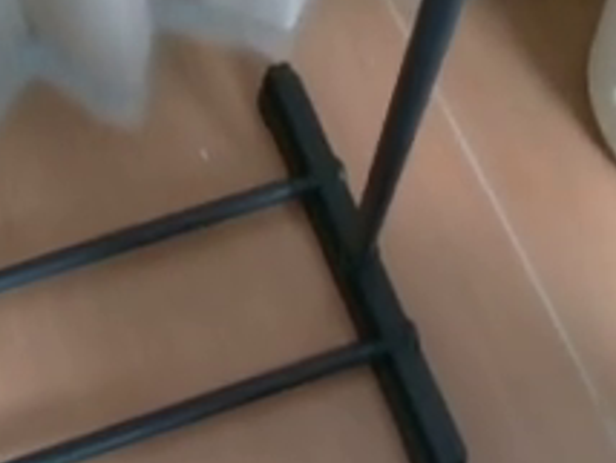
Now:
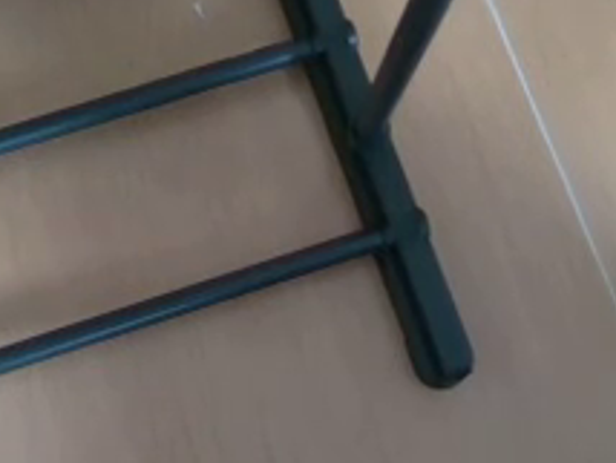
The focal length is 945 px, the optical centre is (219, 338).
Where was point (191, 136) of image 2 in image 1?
[200, 264]
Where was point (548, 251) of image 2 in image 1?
[531, 357]
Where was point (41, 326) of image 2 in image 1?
[64, 436]
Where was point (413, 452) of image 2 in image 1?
out of view
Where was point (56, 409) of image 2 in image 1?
out of view
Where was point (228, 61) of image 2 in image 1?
[232, 198]
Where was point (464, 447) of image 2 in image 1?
out of view
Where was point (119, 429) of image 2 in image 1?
out of view
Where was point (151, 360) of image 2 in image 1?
out of view
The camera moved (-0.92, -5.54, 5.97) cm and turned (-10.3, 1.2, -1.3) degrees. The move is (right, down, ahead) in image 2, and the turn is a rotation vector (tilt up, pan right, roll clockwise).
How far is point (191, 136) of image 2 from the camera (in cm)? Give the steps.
Same point in image 1: (200, 264)
Lens distortion: small
Without the rotation = (200, 264) rotated by (10.3, -1.2, 1.3) degrees = (183, 88)
Disparity in y = 88 - 136 = -48 px
Pixels from centre = 88 - 338 = -250 px
Depth = (focal length · move down - pixels from centre · move ahead) / disparity = (945 · (-5.54) - (-250) · 5.97) / (-48) = (-5235.3 - (-1492.5)) / (-48) = -3742.8 / (-48) = 78.0 cm
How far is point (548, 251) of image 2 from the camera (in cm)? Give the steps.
Same point in image 1: (531, 357)
Lens distortion: small
Without the rotation = (531, 357) rotated by (10.3, -1.2, 1.3) degrees = (514, 193)
Disparity in y = 193 - 251 = -58 px
Pixels from centre = 193 - 338 = -145 px
Depth = (focal length · move down - pixels from centre · move ahead) / disparity = (945 · (-5.54) - (-145) · 5.97) / (-58) = (-5235.3 - (-865.65)) / (-58) = -4369.65 / (-58) = 75.3 cm
